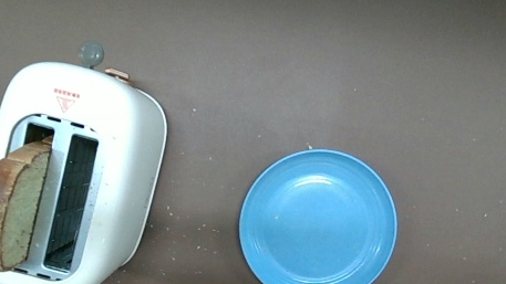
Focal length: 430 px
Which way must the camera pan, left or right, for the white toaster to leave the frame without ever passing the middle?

Right

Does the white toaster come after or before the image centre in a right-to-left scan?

After

